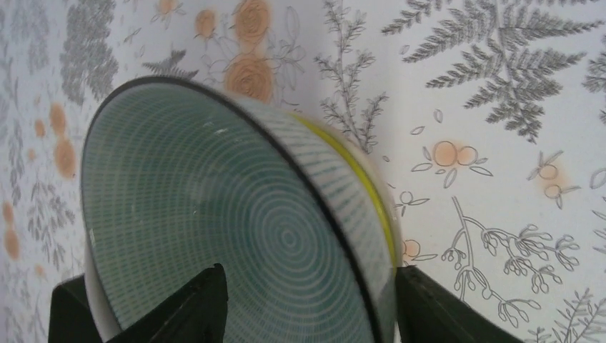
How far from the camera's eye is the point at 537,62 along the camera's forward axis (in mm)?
137

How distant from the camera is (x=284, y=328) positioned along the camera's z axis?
126mm

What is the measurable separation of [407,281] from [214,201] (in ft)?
0.277

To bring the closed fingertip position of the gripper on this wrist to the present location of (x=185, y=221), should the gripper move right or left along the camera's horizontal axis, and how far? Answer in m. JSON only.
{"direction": "left", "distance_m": 0.053}

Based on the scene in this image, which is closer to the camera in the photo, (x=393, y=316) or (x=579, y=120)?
(x=393, y=316)

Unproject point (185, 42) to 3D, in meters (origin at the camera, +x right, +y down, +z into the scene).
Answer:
(-0.088, -0.094, 0.227)

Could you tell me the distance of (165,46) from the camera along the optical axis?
23.6 cm

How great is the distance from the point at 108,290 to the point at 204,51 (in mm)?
168

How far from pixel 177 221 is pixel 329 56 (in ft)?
0.397

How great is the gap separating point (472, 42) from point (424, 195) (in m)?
0.078

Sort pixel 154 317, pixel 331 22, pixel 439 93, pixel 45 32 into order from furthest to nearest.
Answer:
pixel 45 32 → pixel 331 22 → pixel 439 93 → pixel 154 317

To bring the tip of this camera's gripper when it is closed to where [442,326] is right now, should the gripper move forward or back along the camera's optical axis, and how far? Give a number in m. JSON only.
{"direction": "back", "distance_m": 0.034}

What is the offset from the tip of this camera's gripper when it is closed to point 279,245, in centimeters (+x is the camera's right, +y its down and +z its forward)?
(-1.3, -0.2, 4.0)

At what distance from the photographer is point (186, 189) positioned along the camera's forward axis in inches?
4.95

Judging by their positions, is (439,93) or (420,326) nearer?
(420,326)

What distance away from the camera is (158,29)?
0.780ft

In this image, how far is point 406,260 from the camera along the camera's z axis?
17.1cm

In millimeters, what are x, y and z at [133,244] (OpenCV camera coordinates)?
(-67, 29, 121)

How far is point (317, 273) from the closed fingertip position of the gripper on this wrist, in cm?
3.4

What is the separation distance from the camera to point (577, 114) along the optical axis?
132mm

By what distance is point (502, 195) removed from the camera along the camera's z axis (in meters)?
0.148

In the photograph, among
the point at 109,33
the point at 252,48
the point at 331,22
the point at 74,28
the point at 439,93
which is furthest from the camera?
the point at 74,28

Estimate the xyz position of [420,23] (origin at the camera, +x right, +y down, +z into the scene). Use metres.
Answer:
(0.059, -0.074, 0.156)

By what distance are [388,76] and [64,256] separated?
14.98 inches

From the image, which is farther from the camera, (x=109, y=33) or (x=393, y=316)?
(x=109, y=33)

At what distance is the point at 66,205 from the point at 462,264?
1.218 feet

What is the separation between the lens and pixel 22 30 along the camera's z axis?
0.326 metres
